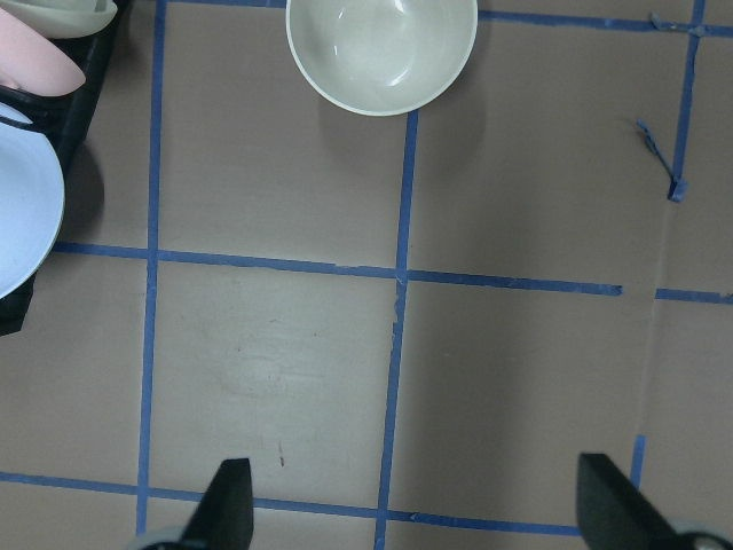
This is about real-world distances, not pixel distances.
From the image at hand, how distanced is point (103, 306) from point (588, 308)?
18.39 inches

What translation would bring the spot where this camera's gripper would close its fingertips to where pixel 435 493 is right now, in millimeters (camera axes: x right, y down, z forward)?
(53, 156, 364)

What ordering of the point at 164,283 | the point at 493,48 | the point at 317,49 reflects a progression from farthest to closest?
1. the point at 164,283
2. the point at 493,48
3. the point at 317,49

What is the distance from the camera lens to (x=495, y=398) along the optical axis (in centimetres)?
51.3

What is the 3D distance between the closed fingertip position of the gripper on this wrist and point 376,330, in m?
0.35

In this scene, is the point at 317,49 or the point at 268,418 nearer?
the point at 317,49

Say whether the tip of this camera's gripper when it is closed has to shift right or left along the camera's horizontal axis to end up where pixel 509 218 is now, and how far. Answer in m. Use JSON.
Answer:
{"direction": "right", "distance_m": 0.118}

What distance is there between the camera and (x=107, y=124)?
1.654ft

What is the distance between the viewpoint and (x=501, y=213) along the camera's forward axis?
497mm

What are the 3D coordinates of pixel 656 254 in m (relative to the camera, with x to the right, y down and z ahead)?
(0.267, -0.021, 0.494)

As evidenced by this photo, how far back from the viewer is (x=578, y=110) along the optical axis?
19.10 inches

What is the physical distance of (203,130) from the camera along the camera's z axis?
1.644 ft

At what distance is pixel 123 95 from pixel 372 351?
0.34m

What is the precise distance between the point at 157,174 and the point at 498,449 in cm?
42.2

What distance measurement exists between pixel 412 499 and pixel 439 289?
210 millimetres

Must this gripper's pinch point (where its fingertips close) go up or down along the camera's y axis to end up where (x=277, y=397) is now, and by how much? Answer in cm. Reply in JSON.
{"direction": "down", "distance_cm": 6.0}

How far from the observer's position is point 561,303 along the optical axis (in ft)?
1.65

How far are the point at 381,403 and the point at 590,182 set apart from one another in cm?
28.6

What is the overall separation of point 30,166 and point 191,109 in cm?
15.4

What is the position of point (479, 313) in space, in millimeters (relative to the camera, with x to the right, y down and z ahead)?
(105, 35, 506)

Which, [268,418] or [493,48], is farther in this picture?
[268,418]

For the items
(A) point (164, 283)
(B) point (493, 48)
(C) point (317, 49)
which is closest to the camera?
(C) point (317, 49)

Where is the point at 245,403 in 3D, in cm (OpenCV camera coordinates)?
(-12.2, 12.5, 52.4)

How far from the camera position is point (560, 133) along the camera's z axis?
48.8 cm

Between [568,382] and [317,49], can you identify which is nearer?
[317,49]

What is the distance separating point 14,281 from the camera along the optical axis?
452 millimetres

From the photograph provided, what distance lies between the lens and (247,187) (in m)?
0.51
